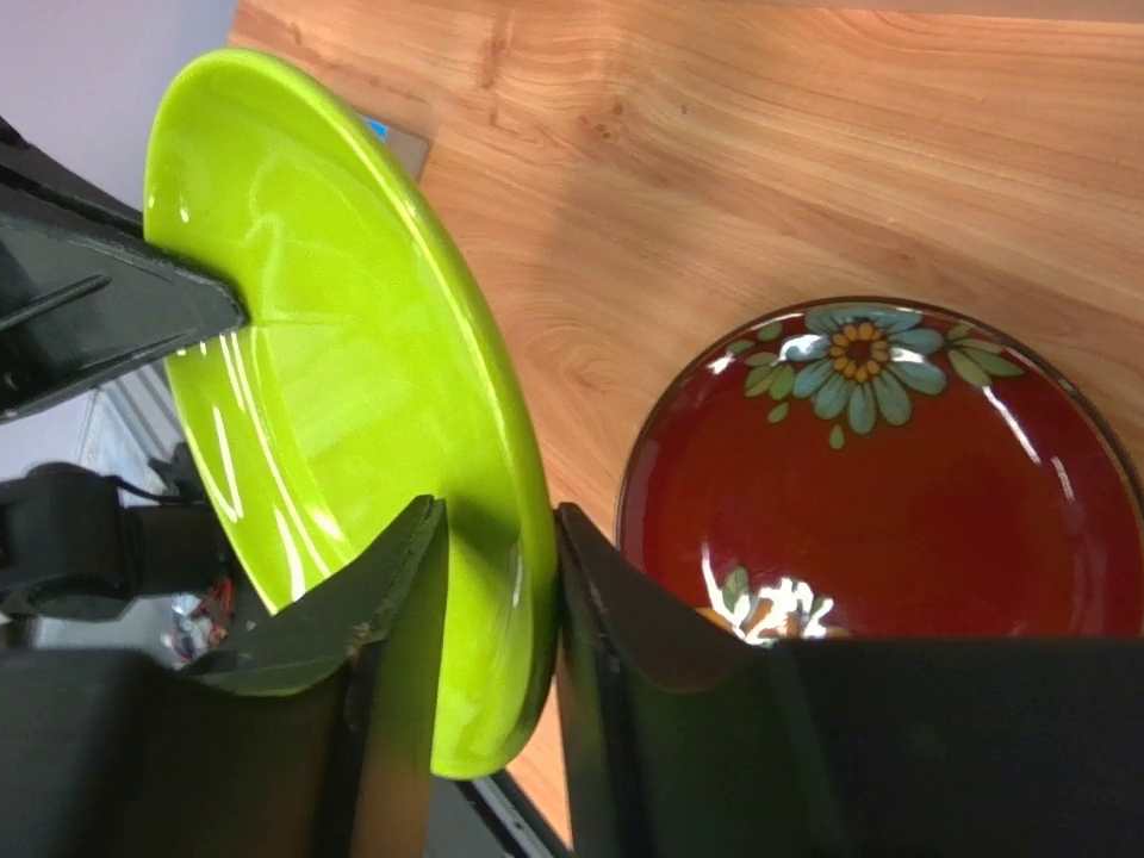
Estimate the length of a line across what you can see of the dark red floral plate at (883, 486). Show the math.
True size ≈ 14.6 cm
Opposite edges: (626, 475), (1128, 464)
Size in the image = √((1128 - 626)² + (475 - 464)²) = 502 px
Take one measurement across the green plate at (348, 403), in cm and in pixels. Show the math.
True size ≈ 13.9 cm
Opposite edges: (212, 52), (493, 770)
Size in the image = √((493 - 212)² + (770 - 52)²) = 771 px
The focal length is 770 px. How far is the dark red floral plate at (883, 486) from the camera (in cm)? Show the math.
Distance = focal length × true size / size in the image = 770 × 14.6 / 502 = 22.4 cm
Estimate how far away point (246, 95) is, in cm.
14.5
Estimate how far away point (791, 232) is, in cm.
27.0
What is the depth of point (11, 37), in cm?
58.2
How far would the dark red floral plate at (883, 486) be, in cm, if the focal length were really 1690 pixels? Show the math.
Distance = focal length × true size / size in the image = 1690 × 14.6 / 502 = 49.2 cm
